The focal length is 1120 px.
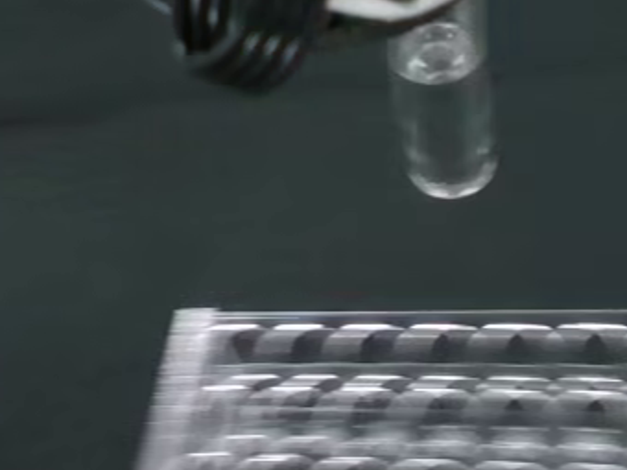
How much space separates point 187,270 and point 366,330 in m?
0.109

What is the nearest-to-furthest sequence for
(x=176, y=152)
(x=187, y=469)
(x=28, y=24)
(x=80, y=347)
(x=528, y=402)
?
(x=187, y=469)
(x=528, y=402)
(x=80, y=347)
(x=176, y=152)
(x=28, y=24)

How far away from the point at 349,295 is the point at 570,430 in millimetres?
108

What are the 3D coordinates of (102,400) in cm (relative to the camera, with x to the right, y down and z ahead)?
(-8.8, 6.9, 46.7)

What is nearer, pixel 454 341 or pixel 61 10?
pixel 454 341

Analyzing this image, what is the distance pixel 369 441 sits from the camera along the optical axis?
423mm

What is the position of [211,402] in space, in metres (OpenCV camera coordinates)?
(-0.037, 0.061, 0.406)

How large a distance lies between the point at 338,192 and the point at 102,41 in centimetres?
18.4

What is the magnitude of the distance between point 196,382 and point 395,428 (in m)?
0.079

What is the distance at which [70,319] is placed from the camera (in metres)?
0.496

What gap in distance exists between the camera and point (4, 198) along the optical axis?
1.810 feet

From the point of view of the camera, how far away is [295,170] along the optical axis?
526 millimetres

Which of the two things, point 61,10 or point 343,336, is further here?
point 61,10

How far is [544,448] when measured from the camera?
16.19 inches

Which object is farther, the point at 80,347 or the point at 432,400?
the point at 80,347

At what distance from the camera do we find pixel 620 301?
452 millimetres

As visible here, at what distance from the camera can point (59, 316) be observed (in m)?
0.499

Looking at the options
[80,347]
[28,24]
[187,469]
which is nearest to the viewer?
[187,469]

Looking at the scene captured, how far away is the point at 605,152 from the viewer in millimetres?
498

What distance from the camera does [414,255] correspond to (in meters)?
0.483

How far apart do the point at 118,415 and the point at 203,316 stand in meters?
0.084

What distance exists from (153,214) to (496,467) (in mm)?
204

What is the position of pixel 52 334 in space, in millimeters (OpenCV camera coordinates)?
(-115, 44, 493)
